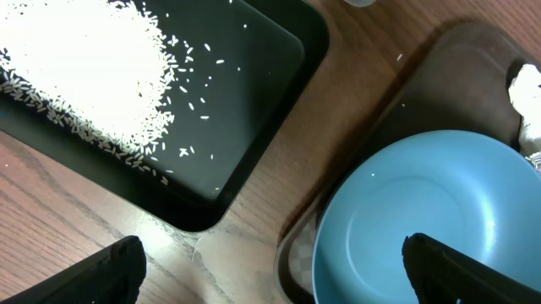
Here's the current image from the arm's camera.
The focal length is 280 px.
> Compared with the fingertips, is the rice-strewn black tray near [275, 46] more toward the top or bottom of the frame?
top
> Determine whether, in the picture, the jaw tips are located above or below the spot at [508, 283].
above
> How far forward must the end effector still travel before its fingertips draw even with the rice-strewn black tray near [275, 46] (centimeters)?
17.3 centimeters
